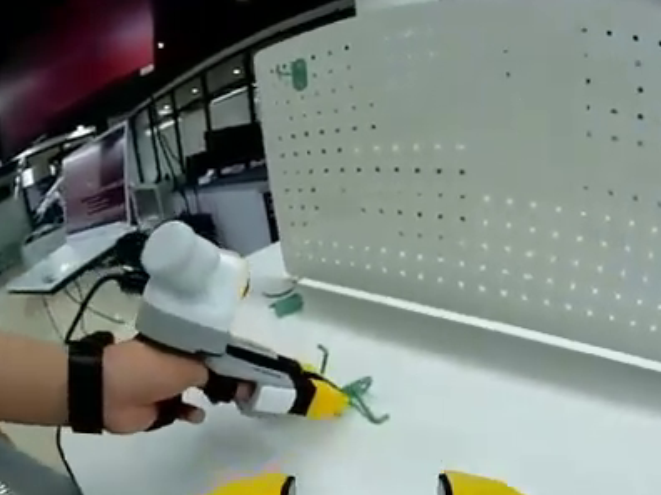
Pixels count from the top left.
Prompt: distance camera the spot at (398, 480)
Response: Looks like 209 millimetres.

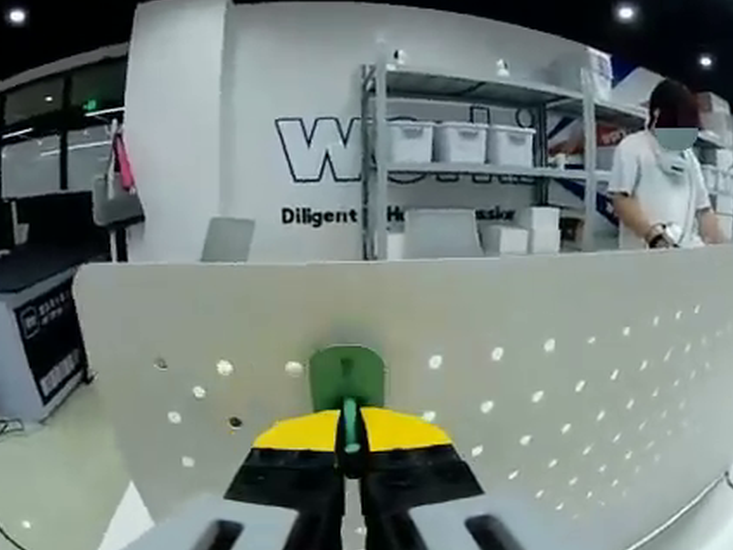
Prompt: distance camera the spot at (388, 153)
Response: Looks like 1880 millimetres.

